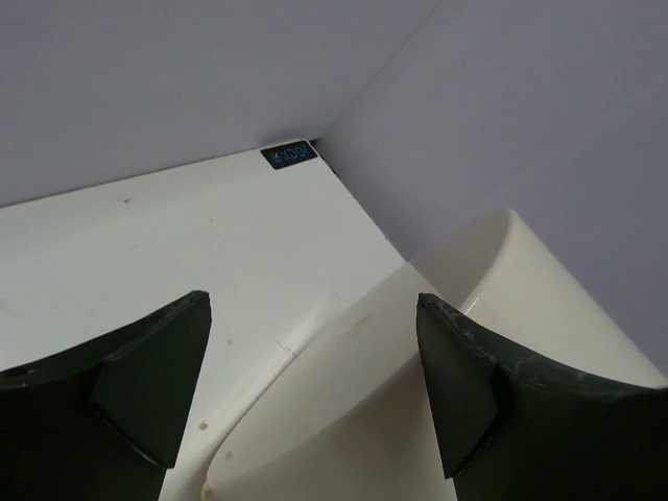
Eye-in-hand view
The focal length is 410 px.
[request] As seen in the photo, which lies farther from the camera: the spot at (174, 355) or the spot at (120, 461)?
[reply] spot at (174, 355)
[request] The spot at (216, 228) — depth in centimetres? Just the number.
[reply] 41.4
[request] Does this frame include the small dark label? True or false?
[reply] True.
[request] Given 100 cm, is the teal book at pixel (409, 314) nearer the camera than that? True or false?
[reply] No teal book visible.
